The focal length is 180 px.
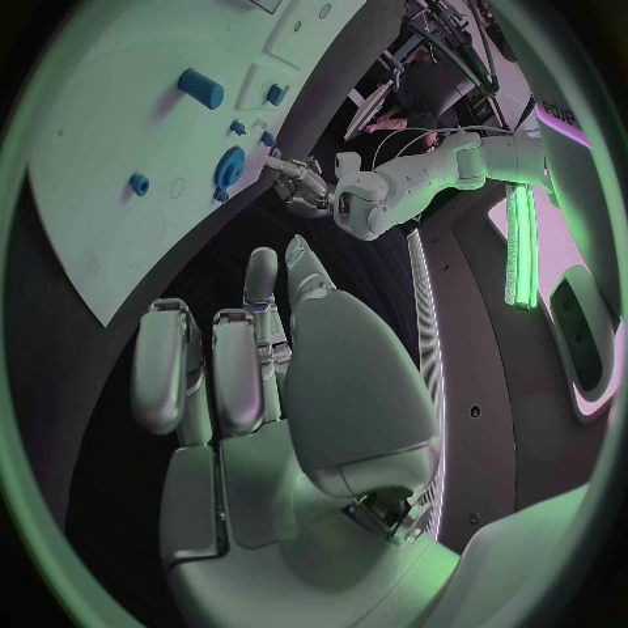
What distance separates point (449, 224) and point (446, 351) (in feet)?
5.65

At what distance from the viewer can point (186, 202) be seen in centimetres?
18.5

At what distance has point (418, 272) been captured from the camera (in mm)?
2234

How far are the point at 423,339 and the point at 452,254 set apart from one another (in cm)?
104.7

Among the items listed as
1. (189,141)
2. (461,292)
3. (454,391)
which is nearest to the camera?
(189,141)

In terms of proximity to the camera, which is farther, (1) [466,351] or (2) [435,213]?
(2) [435,213]

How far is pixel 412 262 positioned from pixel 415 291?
0.56 metres

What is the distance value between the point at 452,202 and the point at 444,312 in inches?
72.04

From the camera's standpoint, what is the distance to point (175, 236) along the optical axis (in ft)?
0.68

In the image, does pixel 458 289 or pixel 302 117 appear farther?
pixel 458 289

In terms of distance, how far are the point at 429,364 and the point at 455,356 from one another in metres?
0.27

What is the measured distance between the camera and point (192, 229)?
25.7 centimetres

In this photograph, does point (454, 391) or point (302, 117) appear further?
point (454, 391)

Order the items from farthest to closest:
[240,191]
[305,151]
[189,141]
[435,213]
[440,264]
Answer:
[435,213] > [440,264] > [305,151] > [240,191] > [189,141]

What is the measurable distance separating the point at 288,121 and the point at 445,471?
5.610 feet

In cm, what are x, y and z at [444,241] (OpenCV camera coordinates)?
(192.7, -84.7, 201.3)

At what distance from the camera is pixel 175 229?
0.20 metres

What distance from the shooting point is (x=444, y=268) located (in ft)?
5.99

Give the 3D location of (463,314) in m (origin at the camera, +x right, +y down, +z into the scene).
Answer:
(1.523, -0.005, 1.352)

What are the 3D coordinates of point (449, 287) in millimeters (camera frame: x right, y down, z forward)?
(1604, -258, 1644)

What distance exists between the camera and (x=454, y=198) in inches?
83.55

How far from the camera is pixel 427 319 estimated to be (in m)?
1.74

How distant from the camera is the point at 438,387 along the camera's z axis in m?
1.25
